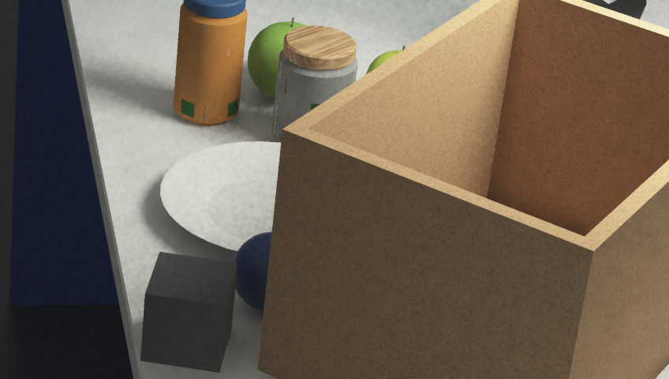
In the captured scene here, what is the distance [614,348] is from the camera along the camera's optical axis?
1.571m

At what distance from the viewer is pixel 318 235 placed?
156.9 centimetres

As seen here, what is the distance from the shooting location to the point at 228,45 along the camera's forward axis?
1.957 meters

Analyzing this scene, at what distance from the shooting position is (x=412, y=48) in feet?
5.548

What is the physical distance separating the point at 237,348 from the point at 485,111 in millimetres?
339

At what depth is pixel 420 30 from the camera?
7.348ft

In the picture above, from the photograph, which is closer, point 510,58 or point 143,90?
point 510,58

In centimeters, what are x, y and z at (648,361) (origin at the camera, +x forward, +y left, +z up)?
(166.6, -25.3, -13.8)

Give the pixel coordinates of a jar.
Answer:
(311, 72)

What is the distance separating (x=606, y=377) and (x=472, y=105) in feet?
1.102

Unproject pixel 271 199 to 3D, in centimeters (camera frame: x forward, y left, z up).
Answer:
(188.5, 5.7, -0.9)

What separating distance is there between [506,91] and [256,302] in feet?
1.088

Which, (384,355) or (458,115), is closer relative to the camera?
(384,355)

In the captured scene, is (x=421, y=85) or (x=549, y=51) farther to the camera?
(x=549, y=51)

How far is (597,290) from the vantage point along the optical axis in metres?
1.480

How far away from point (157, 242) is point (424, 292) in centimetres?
35.2

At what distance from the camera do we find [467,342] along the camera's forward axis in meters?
1.531

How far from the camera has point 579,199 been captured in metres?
1.875
